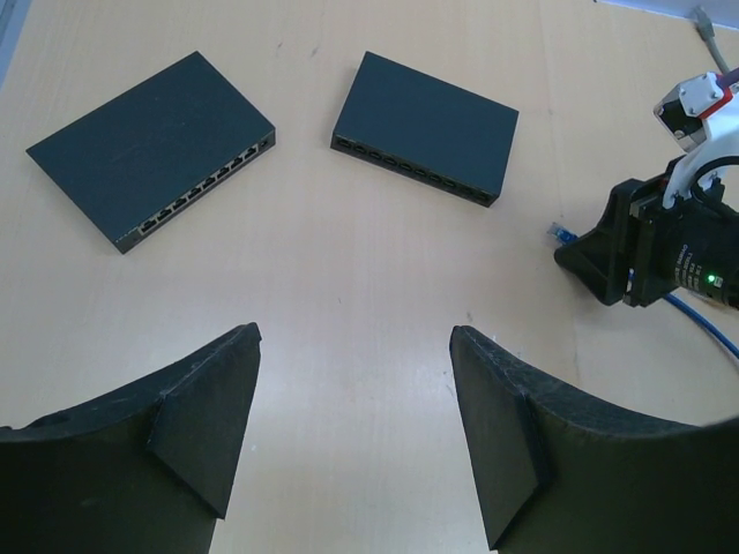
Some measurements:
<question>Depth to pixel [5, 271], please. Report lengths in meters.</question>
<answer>About 0.323 m.</answer>
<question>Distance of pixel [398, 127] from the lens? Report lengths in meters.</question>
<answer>Depth: 0.398 m.</answer>
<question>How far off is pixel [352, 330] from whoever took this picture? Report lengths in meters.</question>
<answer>It's roughly 0.361 m from the lens.</answer>
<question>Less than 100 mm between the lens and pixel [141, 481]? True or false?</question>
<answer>True.</answer>
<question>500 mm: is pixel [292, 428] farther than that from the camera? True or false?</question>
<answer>False.</answer>
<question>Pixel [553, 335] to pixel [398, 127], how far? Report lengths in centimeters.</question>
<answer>Around 22.7 cm, point to point.</answer>
